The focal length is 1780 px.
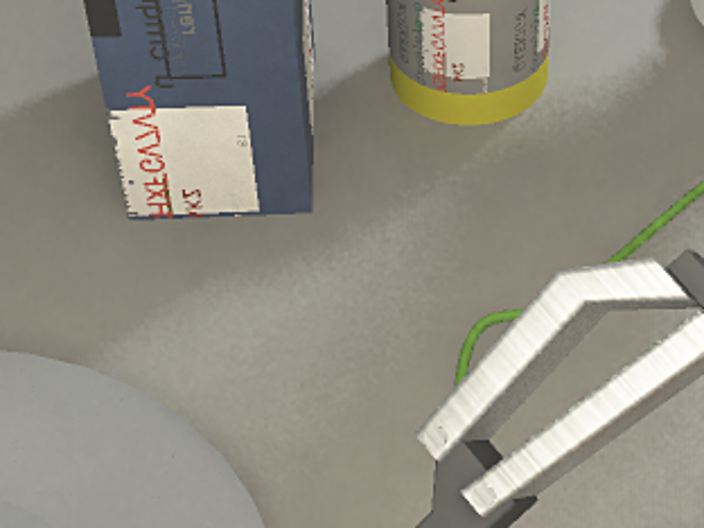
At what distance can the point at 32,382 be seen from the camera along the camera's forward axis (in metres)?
0.568

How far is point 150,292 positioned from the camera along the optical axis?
61.3 centimetres

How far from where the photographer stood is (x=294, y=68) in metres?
0.588

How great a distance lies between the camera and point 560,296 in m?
0.342

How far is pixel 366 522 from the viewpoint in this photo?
1.770 ft

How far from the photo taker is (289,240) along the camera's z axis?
2.057ft

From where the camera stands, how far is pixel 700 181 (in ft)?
2.090

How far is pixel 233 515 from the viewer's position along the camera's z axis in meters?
0.526

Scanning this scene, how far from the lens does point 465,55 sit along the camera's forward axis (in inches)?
25.25
